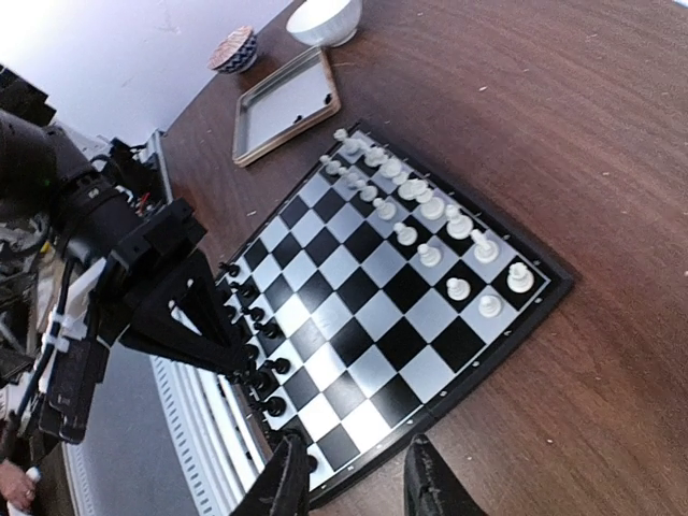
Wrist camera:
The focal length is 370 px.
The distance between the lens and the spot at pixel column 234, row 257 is 16.3 inches.
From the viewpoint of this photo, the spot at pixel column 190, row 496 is 13.3 inches away.
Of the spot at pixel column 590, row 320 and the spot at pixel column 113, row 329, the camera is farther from the spot at pixel column 590, row 320.
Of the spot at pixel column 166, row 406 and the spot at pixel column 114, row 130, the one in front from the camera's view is the spot at pixel column 166, row 406.
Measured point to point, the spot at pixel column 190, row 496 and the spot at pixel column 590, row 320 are 17.6 inches apart.
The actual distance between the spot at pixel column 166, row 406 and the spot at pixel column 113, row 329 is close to 11.4 inches.
